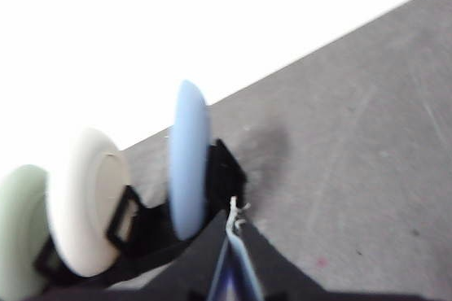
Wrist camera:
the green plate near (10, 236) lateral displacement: 0.28 meters to the left
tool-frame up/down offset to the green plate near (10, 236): 0.20 meters down
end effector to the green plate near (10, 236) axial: 0.27 meters
